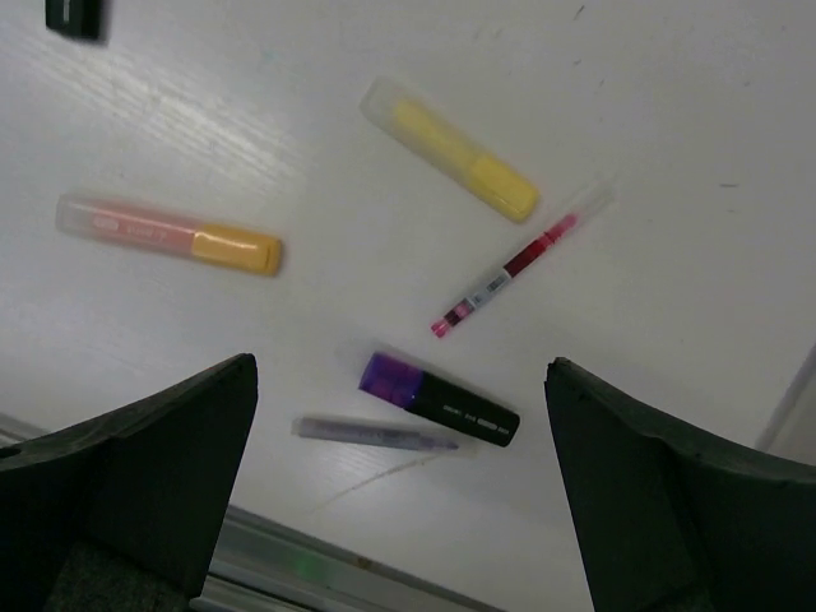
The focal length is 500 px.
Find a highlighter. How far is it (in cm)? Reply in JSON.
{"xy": [389, 105], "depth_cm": 28.9}
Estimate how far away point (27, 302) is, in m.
0.28
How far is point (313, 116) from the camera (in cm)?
28.7
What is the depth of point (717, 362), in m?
0.34
